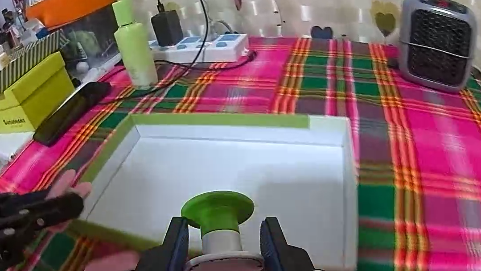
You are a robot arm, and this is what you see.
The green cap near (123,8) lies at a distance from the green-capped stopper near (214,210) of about 36.8 cm.
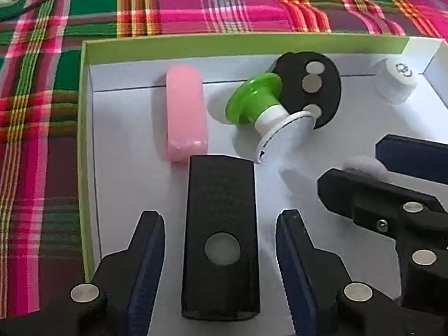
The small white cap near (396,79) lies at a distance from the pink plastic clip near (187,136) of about 14.0 cm.
